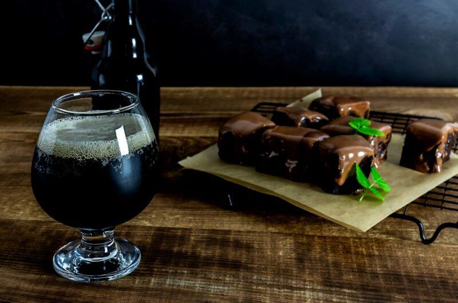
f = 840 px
**Can you tell me whether the glass bowl rim or the snifter glass at [96, 178] is the bigger object? Tell me briefly.**
Larger one: the snifter glass.

**The glass foot base — real length? Round it. Tell me briefly.**
Around 6 cm long.

**Find the true width of the mint sprig at [370, 185]. Round it. Tell me briefly.**
Close to 3 cm.

**Grasp planning: width of the brownie at [287, 151]? Round it. Tell me briefly.**
I'd put it at 5 cm.

**What's the distance from my viewpoint to the mint sprig at [370, 185]? Round it. Tell me briefly.**
67 cm, roughly.

**How much jaw opening does the snifter glass at [96, 178] require? Round it. Tell me briefly.**
Around 8 cm, I'd say.

**How far back from the lens is the glass bowl rim? Round it. Tell me briefly.**
The glass bowl rim sits about 59 cm away.

**How far off is the brownie at [287, 151] from the glass bowl rim at [93, 93]? Round it. Tell me briefly.**
I get 19 cm.

